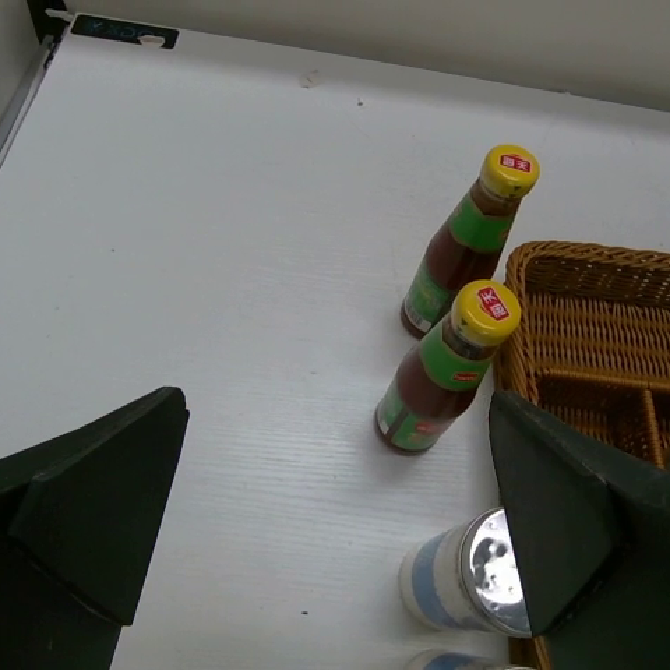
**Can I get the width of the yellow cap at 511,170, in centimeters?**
approximately 3.2 cm

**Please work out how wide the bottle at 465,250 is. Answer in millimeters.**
approximately 45 mm

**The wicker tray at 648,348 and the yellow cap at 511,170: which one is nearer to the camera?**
the yellow cap

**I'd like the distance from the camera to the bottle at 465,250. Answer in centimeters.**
approximately 36.9 cm

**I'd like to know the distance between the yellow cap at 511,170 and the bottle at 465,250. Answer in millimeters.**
approximately 67 mm

